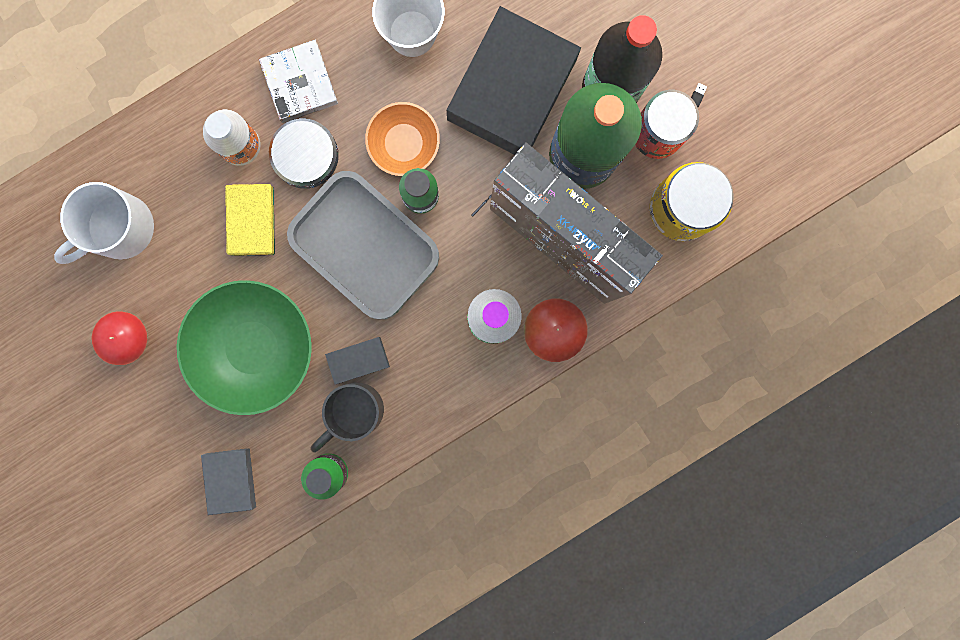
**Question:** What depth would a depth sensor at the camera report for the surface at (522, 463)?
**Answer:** ~2.41 m

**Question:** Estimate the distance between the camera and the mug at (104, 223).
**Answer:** ~1.66 m

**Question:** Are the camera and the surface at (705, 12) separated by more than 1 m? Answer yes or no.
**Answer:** Yes

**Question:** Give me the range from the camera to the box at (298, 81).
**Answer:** ~1.65 m

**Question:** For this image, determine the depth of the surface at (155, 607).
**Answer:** ~1.65 m

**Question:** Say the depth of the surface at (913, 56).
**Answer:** ~1.68 m

